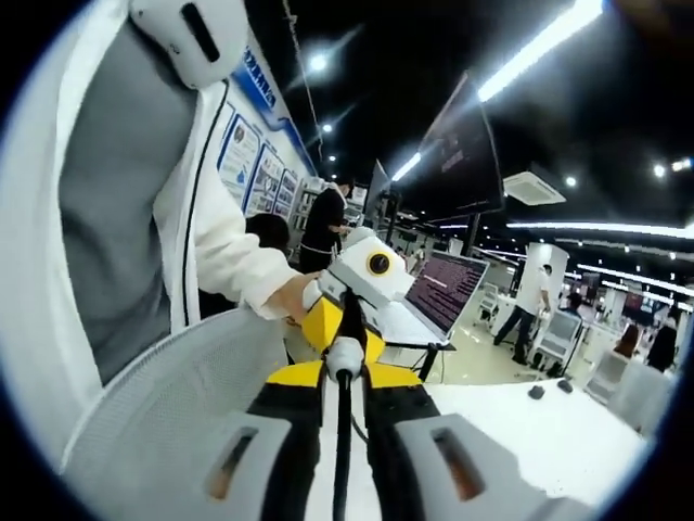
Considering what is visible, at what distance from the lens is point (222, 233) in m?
0.317

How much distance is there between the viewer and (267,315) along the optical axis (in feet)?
1.052

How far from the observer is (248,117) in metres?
1.808

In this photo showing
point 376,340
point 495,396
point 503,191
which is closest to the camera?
point 376,340

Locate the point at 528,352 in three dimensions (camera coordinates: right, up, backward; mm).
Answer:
(2720, -1353, -2426)

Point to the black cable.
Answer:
[342, 433]

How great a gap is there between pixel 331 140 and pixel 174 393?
166.15 inches

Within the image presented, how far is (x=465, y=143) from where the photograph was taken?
1.590 feet

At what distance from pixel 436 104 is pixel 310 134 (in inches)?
88.95

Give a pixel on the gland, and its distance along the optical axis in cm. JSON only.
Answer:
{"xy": [344, 356], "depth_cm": 11.8}

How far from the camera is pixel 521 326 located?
2.653m

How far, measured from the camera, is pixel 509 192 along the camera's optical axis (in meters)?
2.818

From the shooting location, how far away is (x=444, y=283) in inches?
26.61

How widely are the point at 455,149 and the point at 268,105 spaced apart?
229.9 centimetres

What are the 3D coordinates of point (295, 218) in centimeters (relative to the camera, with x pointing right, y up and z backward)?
(-103.5, 86.5, -443.4)

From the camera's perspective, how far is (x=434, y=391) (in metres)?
0.541

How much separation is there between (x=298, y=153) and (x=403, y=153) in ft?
5.831

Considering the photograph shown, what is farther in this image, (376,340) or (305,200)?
(305,200)
